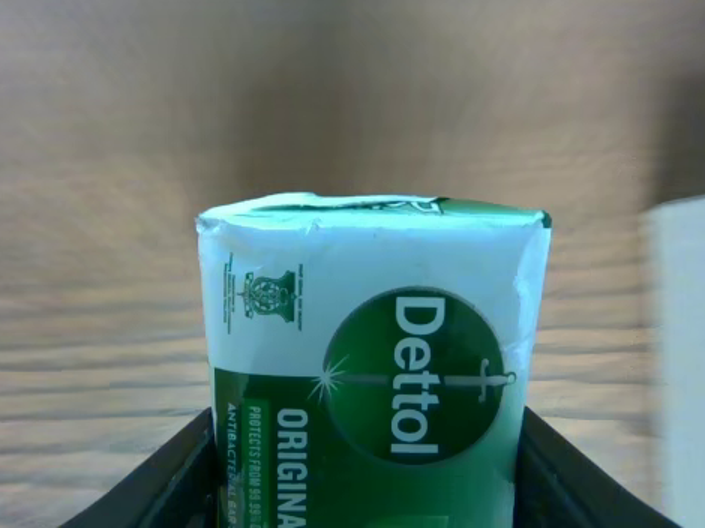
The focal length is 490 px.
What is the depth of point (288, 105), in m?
0.208
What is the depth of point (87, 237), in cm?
20.2
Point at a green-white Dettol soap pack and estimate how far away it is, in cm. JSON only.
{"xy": [374, 290], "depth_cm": 7.1}
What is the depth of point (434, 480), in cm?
7.4
